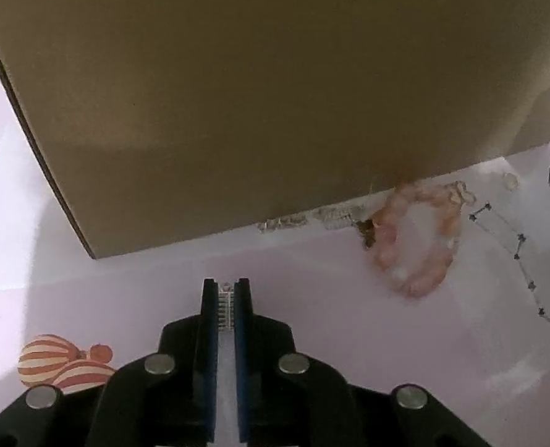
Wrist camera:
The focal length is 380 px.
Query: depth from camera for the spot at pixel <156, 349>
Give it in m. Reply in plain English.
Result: The spot at pixel <156, 349> has a depth from the camera of 0.120 meters.
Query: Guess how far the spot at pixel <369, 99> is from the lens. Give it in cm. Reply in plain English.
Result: The estimated depth of the spot at pixel <369, 99> from the camera is 11.6 centimeters.
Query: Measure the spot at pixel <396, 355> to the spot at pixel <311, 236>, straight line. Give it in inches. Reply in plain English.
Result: Measured point to point, the spot at pixel <396, 355> and the spot at pixel <311, 236> are 2.3 inches apart.
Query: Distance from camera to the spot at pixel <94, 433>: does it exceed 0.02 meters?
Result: yes
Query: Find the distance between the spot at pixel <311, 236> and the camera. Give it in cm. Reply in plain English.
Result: In this image, the depth of the spot at pixel <311, 236> is roughly 15.3 centimeters.
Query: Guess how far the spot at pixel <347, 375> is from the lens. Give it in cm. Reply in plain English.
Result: The distance from the camera to the spot at pixel <347, 375> is 12.2 centimeters.
